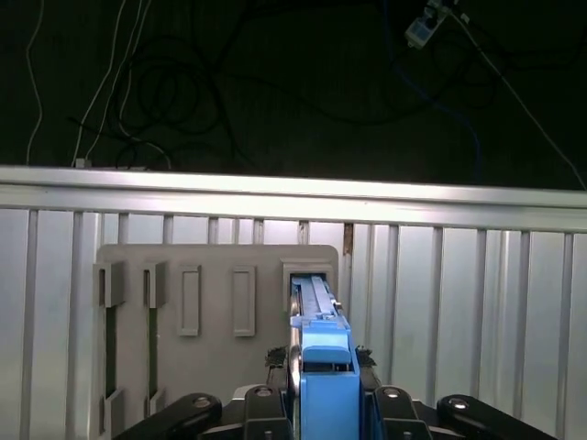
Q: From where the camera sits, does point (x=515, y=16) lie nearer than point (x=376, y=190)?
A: No.
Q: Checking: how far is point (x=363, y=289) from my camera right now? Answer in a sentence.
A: The camera is separated from point (x=363, y=289) by 322 millimeters.
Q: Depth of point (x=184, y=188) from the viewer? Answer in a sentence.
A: The camera sees point (x=184, y=188) at a depth of 319 millimeters.
